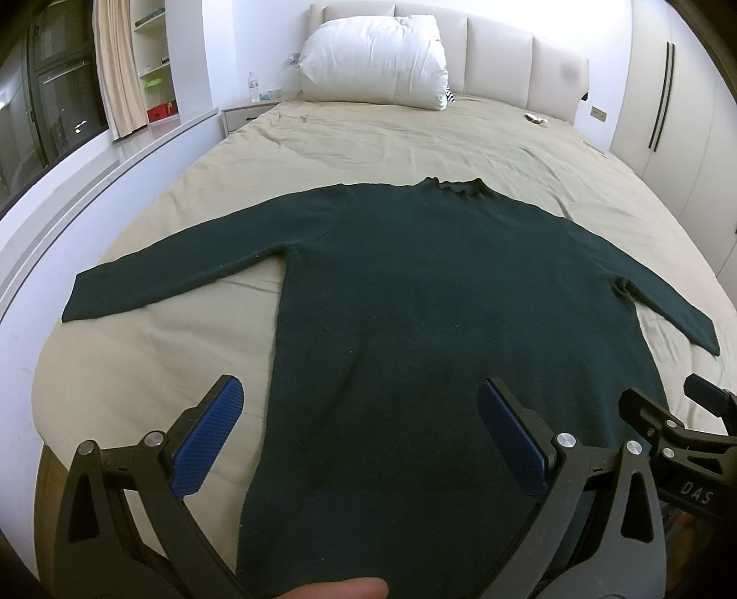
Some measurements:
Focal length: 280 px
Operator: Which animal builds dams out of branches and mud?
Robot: The beaver
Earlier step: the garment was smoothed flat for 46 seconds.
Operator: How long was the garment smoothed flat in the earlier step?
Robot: 46 seconds
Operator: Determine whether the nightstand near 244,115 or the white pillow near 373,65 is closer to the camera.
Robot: The white pillow.
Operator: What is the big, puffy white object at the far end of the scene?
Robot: A pillow
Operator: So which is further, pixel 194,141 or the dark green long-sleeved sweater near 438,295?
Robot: Pixel 194,141.
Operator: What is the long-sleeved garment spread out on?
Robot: A bed with a beige sheet
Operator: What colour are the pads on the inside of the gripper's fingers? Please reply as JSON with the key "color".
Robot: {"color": "blue"}
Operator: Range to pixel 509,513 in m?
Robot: 0.149 m.
